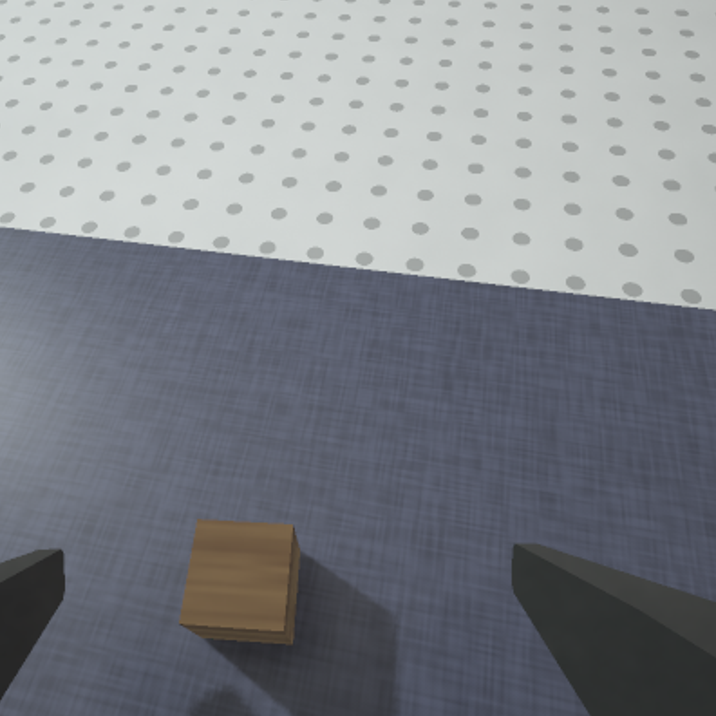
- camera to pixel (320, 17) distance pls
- Depth: 0.292 m.
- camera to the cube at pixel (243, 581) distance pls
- 0.122 m.
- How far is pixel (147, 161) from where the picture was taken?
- Somewhere near 0.232 m.
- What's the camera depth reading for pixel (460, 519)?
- Its depth is about 0.153 m.
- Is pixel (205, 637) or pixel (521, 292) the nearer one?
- Pixel (205, 637) is closer.
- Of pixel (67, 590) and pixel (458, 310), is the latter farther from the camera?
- Yes.
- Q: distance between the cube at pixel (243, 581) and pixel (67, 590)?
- I get 0.054 m.
